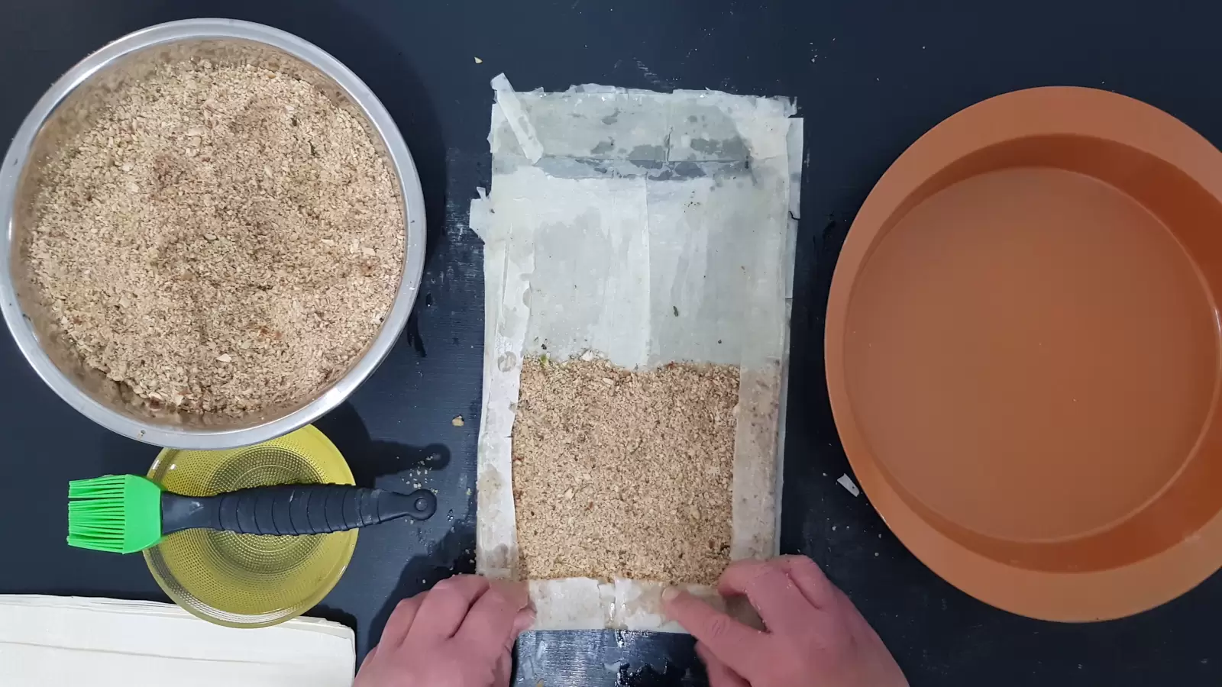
Not the length, the width: how wide is the yellow glass bowl @ (250, 558)? I need it in cm. Answer in a sentence.
I'd say 12.2 centimetres.
How long is the pastry brush @ (230, 511) in reality? I need it in cm. Tell me briefly.
19.2 centimetres end to end.
